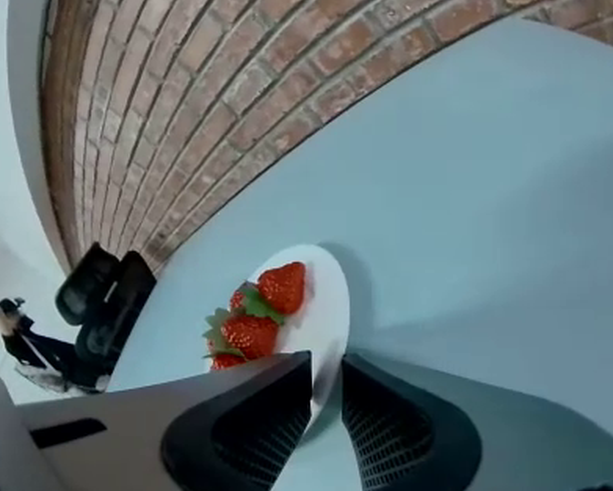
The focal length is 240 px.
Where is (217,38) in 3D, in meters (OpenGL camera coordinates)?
(-0.156, 0.344, -0.308)

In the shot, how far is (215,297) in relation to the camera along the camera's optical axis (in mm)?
307

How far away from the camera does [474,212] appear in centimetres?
11.1

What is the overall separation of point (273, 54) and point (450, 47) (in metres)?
0.27

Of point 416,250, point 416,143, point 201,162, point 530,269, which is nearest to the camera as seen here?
point 530,269

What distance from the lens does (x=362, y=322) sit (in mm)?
127

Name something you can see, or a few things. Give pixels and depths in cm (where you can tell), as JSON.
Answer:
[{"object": "strawberries", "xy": [261, 312], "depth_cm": 14.5}, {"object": "plate", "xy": [325, 297]}]

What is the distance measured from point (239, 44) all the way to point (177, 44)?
12.6cm

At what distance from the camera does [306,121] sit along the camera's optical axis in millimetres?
403

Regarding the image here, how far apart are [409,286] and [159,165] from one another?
2.257 feet

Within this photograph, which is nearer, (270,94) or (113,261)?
(270,94)

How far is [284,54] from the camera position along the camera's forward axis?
0.32m

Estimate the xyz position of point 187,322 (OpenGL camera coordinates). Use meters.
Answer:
(-0.184, -0.119, -0.341)

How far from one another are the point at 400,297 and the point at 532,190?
9.0cm

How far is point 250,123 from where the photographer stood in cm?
42.9

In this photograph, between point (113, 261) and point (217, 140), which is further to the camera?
point (113, 261)

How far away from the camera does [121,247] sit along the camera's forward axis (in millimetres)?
1082

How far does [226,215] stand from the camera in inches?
21.24
